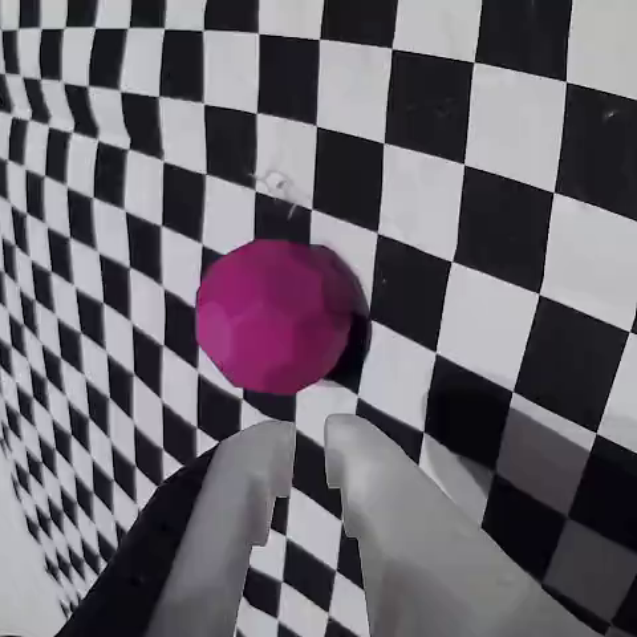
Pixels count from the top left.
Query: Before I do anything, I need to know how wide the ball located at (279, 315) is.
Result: around 3.9 centimetres
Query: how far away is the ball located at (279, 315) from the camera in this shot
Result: around 14.5 centimetres
